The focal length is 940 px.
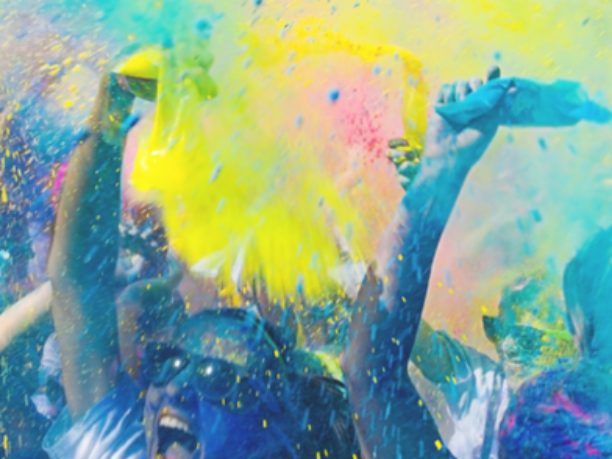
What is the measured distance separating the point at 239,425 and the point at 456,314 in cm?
52

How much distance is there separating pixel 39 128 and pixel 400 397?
0.98 meters

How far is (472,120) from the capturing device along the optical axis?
6.65ft

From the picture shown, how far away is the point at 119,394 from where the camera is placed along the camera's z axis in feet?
6.80

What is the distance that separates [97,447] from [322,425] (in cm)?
51

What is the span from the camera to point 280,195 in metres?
2.03

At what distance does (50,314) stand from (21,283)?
0.32 ft

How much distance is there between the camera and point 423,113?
2.04m

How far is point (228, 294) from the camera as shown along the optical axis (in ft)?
6.74

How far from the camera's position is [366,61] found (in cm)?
203

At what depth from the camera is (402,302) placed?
2.04 meters

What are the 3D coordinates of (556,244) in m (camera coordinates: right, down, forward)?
(0.51, 0.03, 2.05)

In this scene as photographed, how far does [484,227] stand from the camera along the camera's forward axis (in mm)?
2034

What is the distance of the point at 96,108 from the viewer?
2020 mm

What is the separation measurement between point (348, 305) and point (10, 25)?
95cm

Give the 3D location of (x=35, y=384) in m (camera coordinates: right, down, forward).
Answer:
(-0.61, 0.35, 2.06)

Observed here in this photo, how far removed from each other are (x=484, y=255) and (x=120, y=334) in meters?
0.80

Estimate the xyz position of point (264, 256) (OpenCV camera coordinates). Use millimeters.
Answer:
(-90, 59, 2036)
